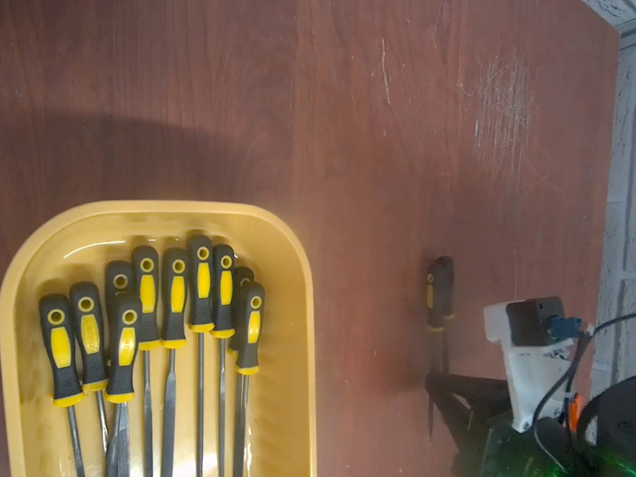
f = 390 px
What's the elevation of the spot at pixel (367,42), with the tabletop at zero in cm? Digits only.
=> 0.0
